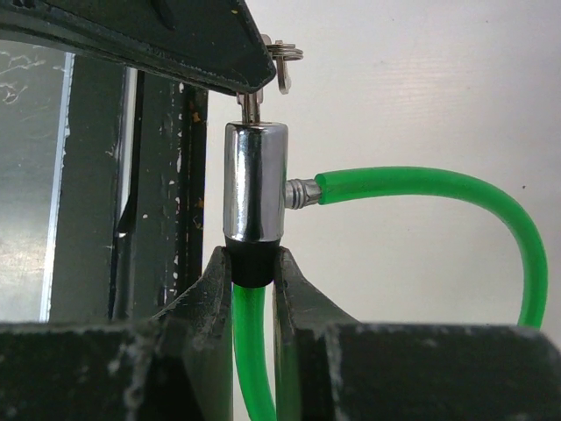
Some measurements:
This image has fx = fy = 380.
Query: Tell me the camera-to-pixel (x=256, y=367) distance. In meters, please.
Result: ~0.141 m.
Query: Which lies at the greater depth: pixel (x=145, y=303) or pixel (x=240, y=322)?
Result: Pixel (x=145, y=303).
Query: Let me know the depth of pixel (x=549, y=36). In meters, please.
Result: ~0.333 m.
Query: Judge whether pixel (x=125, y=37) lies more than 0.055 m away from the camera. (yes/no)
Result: Yes.
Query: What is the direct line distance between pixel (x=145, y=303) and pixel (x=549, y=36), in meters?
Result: ~0.415 m.
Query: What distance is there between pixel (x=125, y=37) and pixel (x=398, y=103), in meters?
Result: ~0.283 m.
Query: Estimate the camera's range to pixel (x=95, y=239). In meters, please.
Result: ~0.332 m.
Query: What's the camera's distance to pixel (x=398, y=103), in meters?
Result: ~0.335 m.
